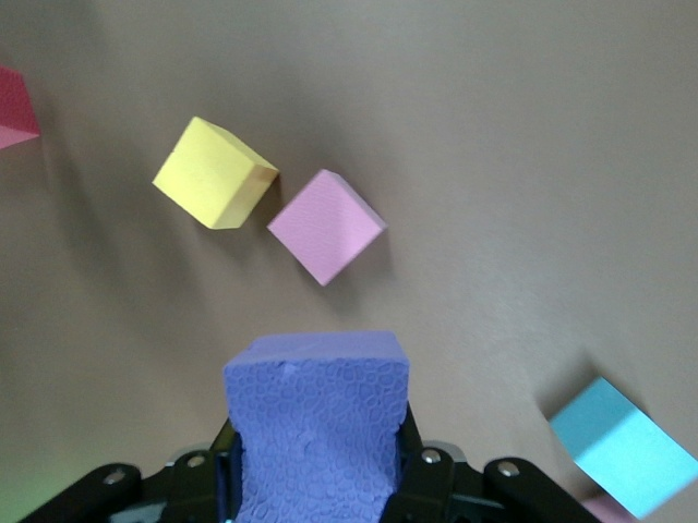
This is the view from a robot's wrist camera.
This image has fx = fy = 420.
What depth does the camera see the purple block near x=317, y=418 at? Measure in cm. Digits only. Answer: 13.0
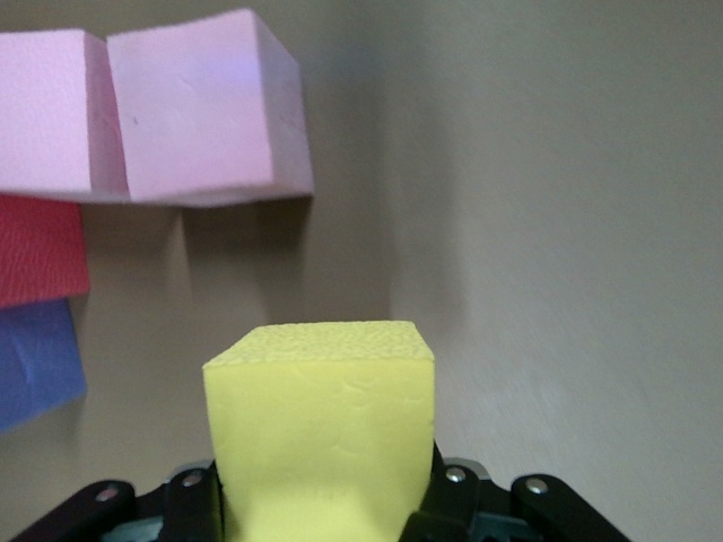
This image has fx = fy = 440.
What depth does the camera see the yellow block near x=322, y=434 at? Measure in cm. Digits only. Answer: 10.6
